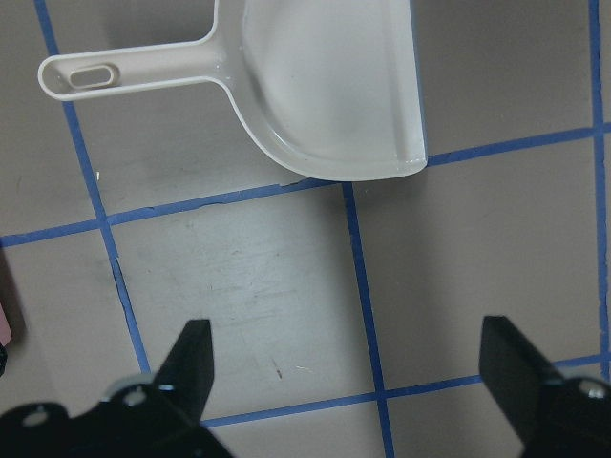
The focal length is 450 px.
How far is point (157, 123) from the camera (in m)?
0.408
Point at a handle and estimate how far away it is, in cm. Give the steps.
Position in the image: (88, 75)
Endpoints: (39, 81), (226, 57)
Size in the image = sqrt((226 - 39)**2 + (81 - 57)**2) = 189 px
Real size ~ 13.3 cm
Depth = focal length * real size / size in the image = 450 * 13.3 / 189 = 31.7 cm
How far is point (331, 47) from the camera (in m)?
0.393
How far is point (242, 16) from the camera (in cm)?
38.4
